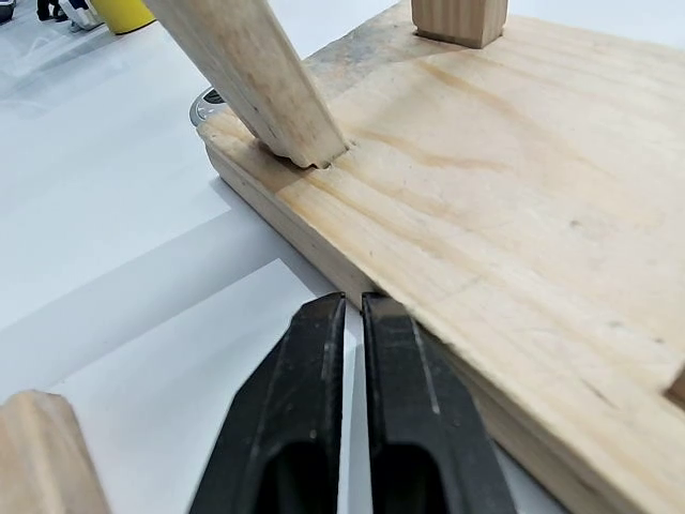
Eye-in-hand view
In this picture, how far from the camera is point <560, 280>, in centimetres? 7.4 cm from the camera.
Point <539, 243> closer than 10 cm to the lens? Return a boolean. true
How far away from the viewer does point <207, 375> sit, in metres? Somewhere near 0.105 m.
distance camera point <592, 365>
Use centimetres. 6.4 cm.
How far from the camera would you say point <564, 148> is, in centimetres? Around 9.5 cm.
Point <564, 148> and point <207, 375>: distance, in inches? The distance is about 5.1 in.
